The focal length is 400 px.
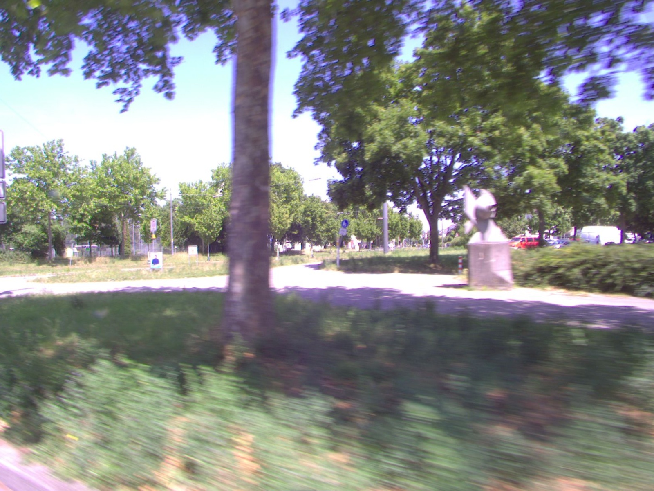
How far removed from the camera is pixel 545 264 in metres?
13.1

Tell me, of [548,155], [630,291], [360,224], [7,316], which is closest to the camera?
[7,316]

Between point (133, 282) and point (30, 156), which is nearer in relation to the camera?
point (133, 282)

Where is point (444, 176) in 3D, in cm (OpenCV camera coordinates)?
(814, -463, 2854)

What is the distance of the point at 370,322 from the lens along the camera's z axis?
21.8 feet

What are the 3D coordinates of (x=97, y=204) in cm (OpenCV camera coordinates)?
(-2742, -470, 4650)

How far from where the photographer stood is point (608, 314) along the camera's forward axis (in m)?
8.68

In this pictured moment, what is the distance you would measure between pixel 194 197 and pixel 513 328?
56.2 meters

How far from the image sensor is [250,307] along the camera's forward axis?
470 centimetres

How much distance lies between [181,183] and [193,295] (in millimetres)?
49011

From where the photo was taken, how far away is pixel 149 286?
16504 mm

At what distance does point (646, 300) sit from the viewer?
33.9ft

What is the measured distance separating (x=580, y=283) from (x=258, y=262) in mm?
11062

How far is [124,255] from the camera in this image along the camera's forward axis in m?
50.8

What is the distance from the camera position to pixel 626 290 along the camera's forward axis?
445 inches

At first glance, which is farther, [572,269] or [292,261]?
[292,261]

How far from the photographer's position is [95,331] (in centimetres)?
677

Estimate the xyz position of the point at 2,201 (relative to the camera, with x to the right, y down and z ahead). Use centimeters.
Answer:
(-929, -123, 1098)

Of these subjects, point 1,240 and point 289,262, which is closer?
point 289,262

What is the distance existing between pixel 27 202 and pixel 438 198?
44851 mm

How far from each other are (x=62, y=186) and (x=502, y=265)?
144ft

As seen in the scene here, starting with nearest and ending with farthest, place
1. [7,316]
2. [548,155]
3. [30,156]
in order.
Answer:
[7,316] → [548,155] → [30,156]

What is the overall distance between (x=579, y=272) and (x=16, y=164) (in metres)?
50.9
